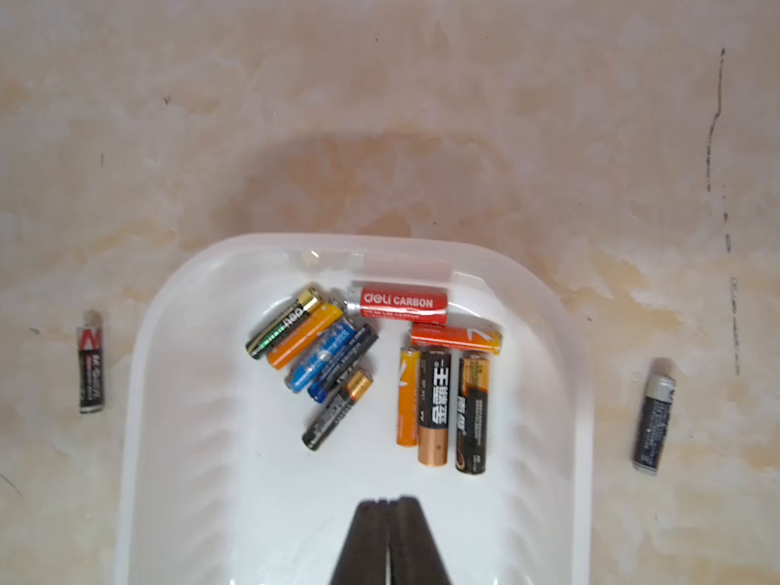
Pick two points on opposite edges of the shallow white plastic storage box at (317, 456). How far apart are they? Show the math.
Actual size: about 16.6 cm
Edges: (125, 451), (590, 464)
Size in the image = sqrt((590 - 125)^2 + (464 - 451)^2) = 465 px
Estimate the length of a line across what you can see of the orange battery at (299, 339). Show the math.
Actual size: about 4.3 cm
Edges: (272, 365), (336, 305)
Size in the image = sqrt((336 - 272)^2 + (365 - 305)^2) = 88 px
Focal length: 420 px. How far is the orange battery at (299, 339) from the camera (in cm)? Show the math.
Depth = focal length * actual size / size in the image = 420 * 4.3 / 88 = 20.5 cm
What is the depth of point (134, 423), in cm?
15.5
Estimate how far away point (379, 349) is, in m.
0.211
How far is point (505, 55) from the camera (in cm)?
21.6
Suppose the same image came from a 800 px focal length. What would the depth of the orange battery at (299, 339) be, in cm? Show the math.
Depth = focal length * actual size / size in the image = 800 * 4.3 / 88 = 39.1 cm
